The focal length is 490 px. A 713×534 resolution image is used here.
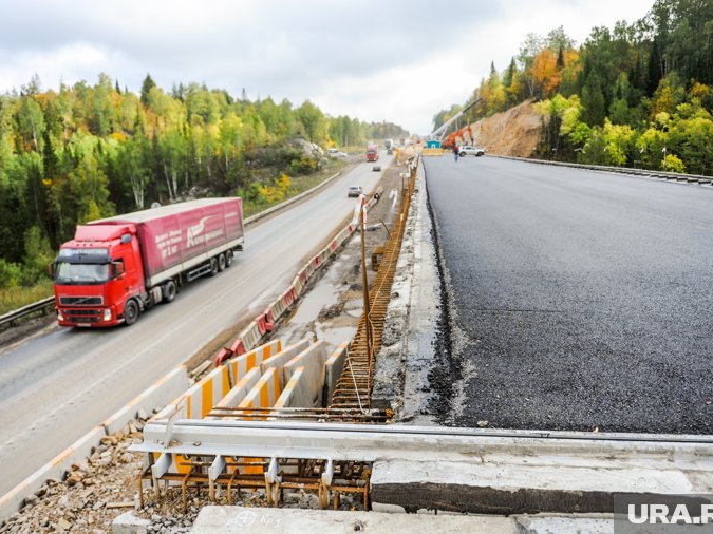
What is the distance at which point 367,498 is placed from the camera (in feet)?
11.6

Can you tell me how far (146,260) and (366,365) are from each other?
13.2 metres

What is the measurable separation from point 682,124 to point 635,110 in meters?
13.3

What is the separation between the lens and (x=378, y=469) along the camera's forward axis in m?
3.54

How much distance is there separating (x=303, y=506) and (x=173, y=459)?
1286mm

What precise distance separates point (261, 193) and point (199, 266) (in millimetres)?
50402

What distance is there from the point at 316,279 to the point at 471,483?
20.4 metres

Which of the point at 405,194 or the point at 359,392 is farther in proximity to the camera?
the point at 405,194

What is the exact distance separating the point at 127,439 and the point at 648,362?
30.0 feet

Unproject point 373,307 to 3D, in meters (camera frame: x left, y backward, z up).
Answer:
(-0.35, -10.16, -0.84)

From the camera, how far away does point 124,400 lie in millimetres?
12128

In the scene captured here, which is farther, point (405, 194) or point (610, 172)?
point (610, 172)

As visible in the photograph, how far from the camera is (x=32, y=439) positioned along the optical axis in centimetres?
1042

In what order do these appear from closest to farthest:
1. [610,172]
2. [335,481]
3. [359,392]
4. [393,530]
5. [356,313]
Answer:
[393,530] < [335,481] < [359,392] < [356,313] < [610,172]

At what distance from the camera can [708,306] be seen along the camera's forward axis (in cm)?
743

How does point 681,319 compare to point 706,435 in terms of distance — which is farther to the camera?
point 681,319

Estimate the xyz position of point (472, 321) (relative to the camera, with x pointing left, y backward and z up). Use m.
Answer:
(-1.74, -7.35, -0.81)

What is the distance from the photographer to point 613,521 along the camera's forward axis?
3.18 m

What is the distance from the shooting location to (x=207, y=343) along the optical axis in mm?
15910

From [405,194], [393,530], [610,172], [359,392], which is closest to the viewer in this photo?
[393,530]

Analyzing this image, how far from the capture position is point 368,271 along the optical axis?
24188mm

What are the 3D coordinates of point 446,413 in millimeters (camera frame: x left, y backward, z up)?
(-881, -4814, -1435)

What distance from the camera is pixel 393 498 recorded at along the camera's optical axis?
11.1ft
